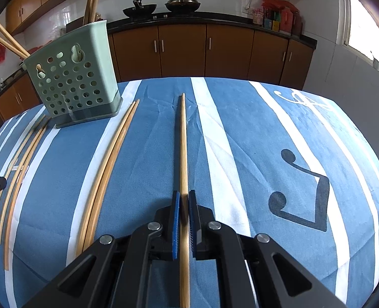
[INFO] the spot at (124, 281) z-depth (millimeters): 41
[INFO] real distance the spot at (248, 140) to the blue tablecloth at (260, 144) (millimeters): 16
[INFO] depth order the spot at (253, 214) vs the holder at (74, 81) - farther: holder at (74, 81)
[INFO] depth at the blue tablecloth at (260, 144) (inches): 7
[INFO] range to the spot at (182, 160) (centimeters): 15
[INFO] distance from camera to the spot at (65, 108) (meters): 0.18
